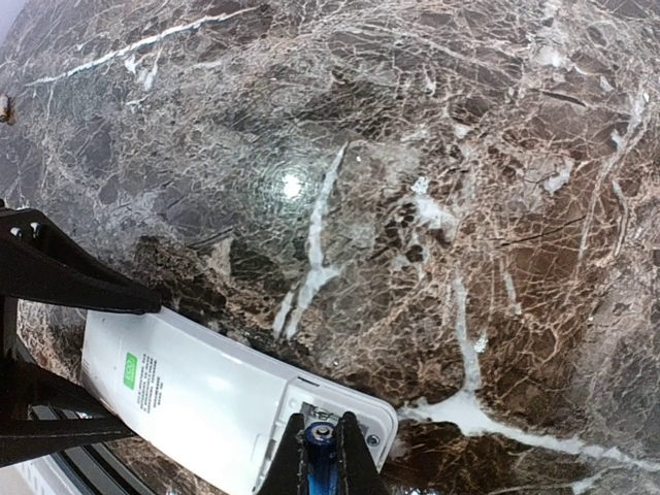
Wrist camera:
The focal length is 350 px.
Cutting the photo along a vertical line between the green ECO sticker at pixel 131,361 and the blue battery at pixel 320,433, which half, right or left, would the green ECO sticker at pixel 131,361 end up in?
left
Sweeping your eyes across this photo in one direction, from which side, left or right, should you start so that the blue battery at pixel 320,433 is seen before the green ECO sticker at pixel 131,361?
right
